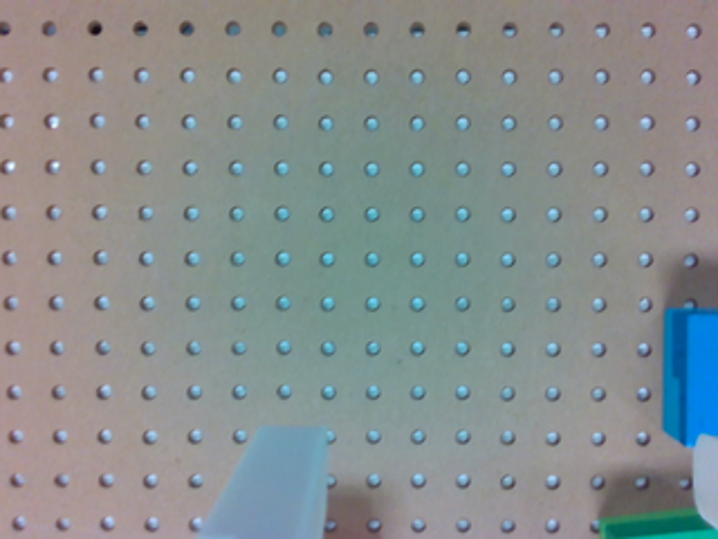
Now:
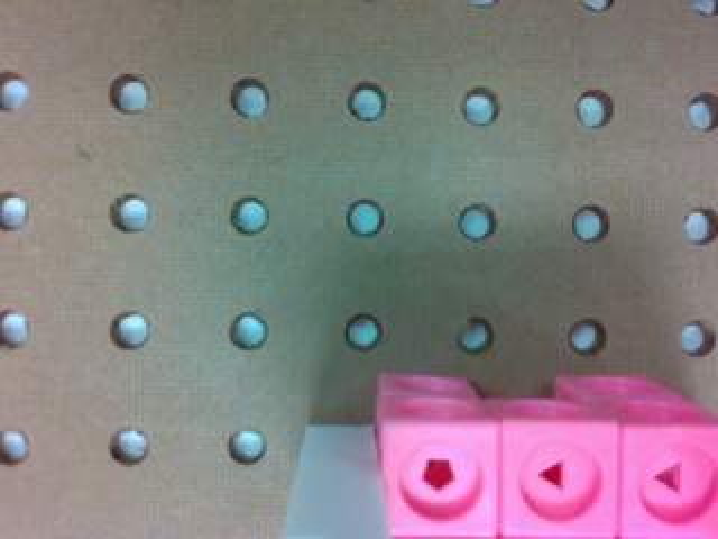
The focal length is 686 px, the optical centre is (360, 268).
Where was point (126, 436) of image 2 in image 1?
out of view
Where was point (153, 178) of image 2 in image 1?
[203, 468]
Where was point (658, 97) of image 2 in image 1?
[398, 432]
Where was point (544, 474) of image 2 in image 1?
out of view
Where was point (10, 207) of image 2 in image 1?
[150, 480]
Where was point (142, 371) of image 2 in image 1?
out of view
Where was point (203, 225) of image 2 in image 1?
[222, 485]
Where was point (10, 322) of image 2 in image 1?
[150, 522]
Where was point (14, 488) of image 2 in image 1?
out of view
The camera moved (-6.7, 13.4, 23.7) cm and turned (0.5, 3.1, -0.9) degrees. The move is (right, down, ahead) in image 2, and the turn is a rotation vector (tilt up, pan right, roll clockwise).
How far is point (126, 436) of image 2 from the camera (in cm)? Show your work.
In image 1: out of view, so can't triangulate
Depth by eye ≈ 15.2 cm
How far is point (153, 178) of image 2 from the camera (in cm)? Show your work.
In image 1: (203, 468)
Lens distortion: small
Without the rotation = (203, 468) rotated by (-0.5, -3.1, 0.9) degrees = (160, 475)
Parallax in y = 475 - 178 = 297 px
Pixels from centre = 475 - 268 = 207 px
Depth = (focal length × move down - pixels from centre × move ahead) / parallax = (686 × 13.4 - 207 × 23.7) / 297 = (9192.4 - 4905.9) / 297 = 4286.5 / 297 = 14.4 cm
